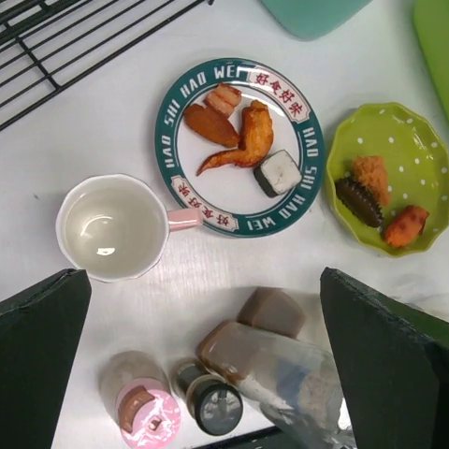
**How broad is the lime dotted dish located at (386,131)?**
19.1 cm.

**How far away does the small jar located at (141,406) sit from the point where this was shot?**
30.0 cm.

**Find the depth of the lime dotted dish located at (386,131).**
52.0 cm.

